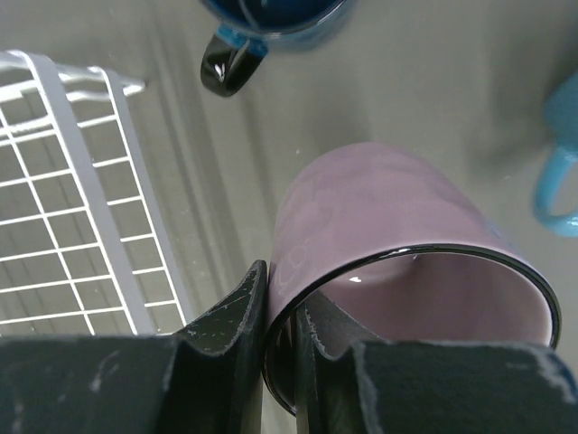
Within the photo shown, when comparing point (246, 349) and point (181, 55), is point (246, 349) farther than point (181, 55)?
No

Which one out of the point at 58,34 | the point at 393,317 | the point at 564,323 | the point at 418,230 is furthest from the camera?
the point at 564,323

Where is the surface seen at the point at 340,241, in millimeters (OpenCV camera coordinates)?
(13, 6, 93)

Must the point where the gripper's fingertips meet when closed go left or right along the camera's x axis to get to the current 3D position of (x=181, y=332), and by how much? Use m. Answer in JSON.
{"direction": "left", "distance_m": 0.020}

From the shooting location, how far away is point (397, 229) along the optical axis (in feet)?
0.29

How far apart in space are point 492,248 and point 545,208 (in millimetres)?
145

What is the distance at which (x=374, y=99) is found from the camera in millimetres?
240

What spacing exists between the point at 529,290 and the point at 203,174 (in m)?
0.22

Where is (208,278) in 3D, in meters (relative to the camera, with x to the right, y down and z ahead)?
(-0.068, 0.049, 0.297)

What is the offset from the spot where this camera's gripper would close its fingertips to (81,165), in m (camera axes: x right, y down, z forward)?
(-0.094, -0.046, 0.016)

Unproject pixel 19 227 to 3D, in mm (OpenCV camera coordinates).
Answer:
(-233, 6, 302)

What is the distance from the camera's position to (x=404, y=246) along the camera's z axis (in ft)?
0.28

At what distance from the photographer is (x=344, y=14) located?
0.23 metres

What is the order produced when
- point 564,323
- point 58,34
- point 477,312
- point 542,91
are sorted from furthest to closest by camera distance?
point 564,323, point 58,34, point 542,91, point 477,312

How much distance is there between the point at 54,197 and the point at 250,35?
0.23 meters

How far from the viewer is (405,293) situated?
159 mm

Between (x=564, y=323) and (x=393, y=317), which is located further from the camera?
(x=564, y=323)

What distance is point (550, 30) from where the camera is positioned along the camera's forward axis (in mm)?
217

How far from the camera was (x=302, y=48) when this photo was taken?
235 millimetres

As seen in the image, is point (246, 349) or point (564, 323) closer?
point (246, 349)

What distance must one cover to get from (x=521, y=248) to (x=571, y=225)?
9.5cm

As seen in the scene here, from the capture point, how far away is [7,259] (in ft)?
1.03

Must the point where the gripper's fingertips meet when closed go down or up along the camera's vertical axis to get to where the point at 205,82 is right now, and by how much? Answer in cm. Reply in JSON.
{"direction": "up", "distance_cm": 9.2}

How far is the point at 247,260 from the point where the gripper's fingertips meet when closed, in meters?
0.14

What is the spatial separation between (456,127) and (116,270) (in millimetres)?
229

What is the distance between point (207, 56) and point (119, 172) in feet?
0.47

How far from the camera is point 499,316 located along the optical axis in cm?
11.6
